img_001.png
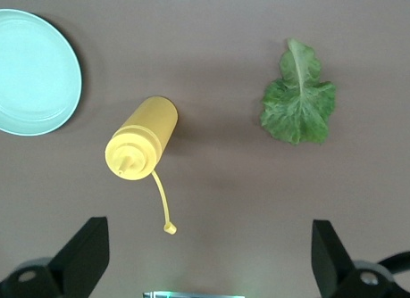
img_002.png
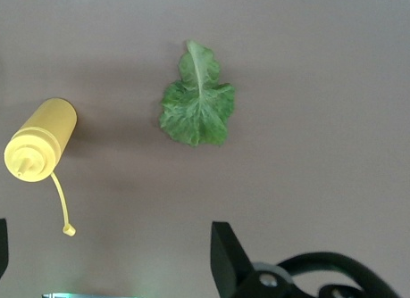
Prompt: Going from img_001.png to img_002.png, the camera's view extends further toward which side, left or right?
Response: right

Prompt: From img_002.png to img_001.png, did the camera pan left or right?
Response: left

